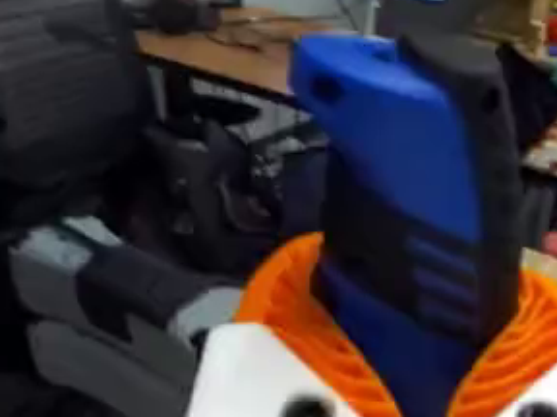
**Question:** Calculate the distance from the point at (140,383) to the point at (198,246). In centimetres, please. Round it. Don't use digits.
**Answer:** one hundred seven centimetres

**Question:** between the point at (302,182) and the point at (140,383) which is further from camera
**Answer:** the point at (302,182)

**Question:** Is the point at (126,87) more than 440 centimetres from where the picture was taken? Answer yes or no.
**Answer:** no

